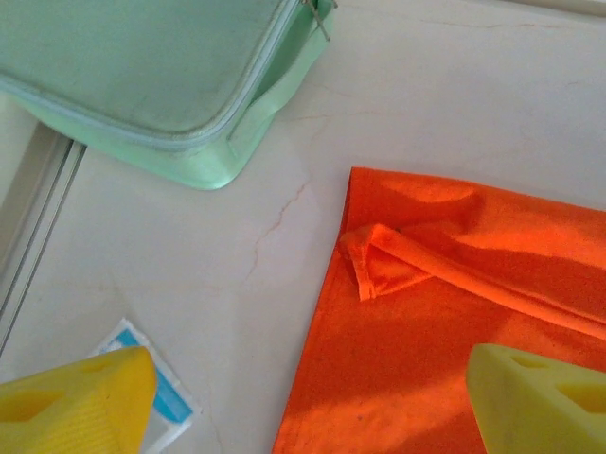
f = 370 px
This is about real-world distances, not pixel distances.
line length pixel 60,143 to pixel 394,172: 31.5 cm.
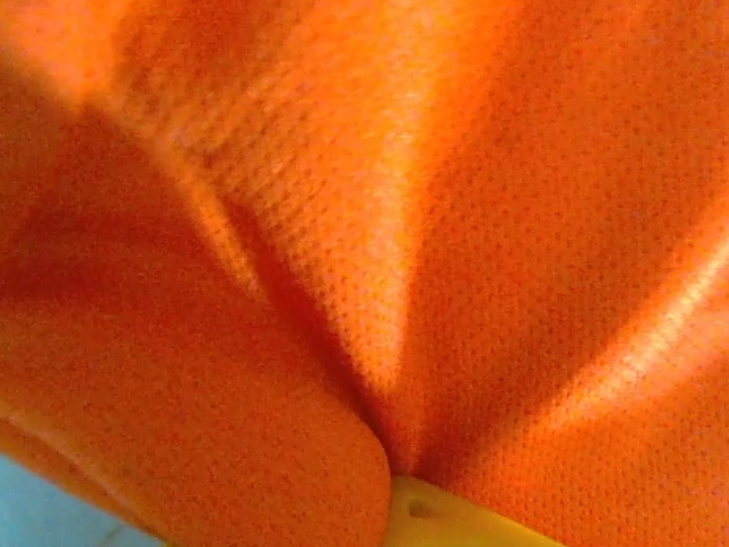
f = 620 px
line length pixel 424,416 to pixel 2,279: 5.9 cm.
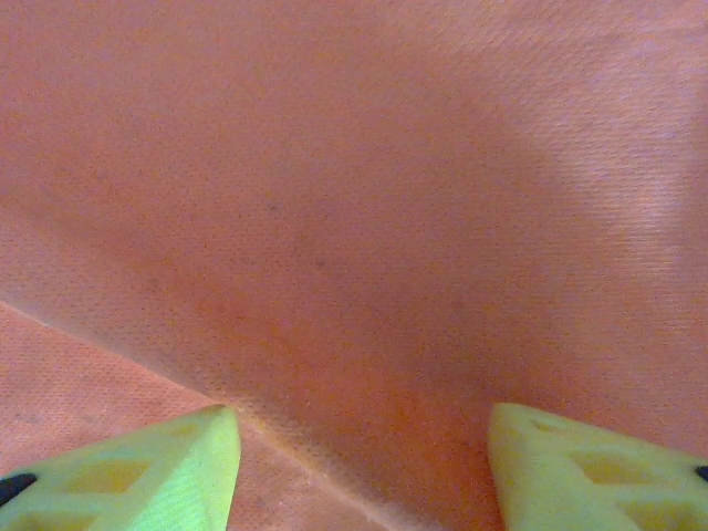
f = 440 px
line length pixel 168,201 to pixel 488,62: 7.5 cm.
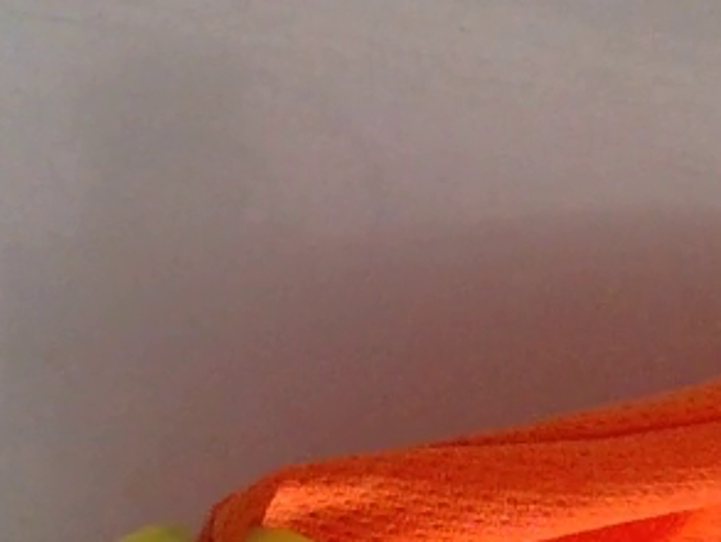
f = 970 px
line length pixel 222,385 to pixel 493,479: 6.0 cm.
